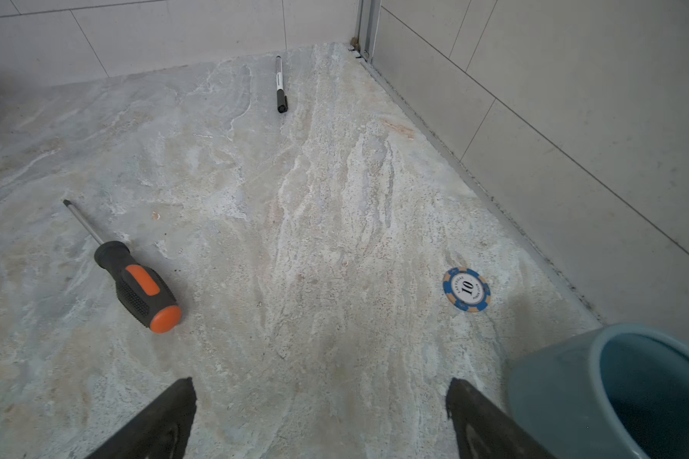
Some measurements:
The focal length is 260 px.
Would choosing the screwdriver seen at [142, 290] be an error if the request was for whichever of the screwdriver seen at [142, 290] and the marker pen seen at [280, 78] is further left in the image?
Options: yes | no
no
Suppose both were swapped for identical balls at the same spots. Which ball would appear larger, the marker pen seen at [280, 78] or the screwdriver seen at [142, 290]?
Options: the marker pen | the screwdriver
the screwdriver
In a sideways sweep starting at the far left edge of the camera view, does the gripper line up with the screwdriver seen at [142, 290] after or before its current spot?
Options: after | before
before
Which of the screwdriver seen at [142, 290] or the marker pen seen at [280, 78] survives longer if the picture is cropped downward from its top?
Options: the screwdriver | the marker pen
the screwdriver
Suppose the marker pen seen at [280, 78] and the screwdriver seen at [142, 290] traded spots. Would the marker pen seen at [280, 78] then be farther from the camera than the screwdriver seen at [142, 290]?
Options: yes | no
no
